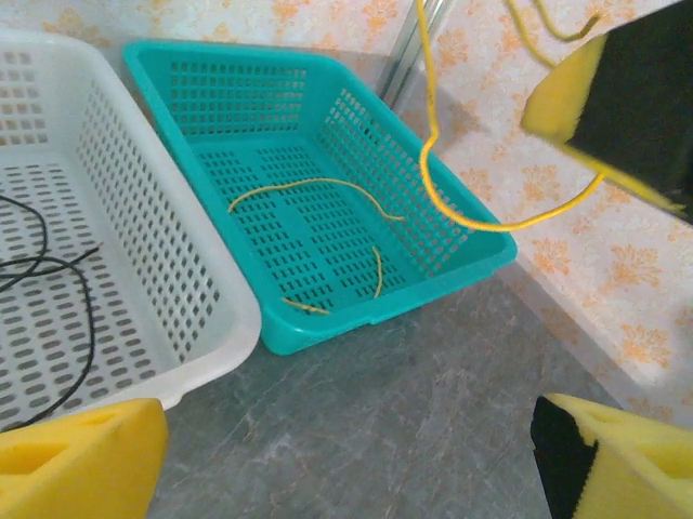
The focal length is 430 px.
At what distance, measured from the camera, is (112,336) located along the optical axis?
31.1 cm

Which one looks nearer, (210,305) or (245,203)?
(210,305)

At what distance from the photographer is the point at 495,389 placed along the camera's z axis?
1.353 feet

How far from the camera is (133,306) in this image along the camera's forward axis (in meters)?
0.331

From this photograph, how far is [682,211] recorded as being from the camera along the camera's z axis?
130 mm

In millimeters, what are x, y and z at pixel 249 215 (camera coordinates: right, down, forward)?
(-96, -47, 445)

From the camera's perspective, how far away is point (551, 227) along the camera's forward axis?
1.750 ft

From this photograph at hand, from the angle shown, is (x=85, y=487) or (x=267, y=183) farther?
(x=267, y=183)

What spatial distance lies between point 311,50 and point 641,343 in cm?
53.0

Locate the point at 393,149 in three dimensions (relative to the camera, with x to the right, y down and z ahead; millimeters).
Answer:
(59, -125, 480)

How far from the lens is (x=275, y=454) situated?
303 mm

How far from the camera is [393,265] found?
47.3 centimetres

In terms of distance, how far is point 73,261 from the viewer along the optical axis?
1.088 ft

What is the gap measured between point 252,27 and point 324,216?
8.83 inches

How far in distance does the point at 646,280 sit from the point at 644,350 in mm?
85

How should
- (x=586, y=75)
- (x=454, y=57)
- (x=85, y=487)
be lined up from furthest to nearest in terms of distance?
(x=454, y=57)
(x=586, y=75)
(x=85, y=487)

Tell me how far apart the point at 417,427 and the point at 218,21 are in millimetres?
446
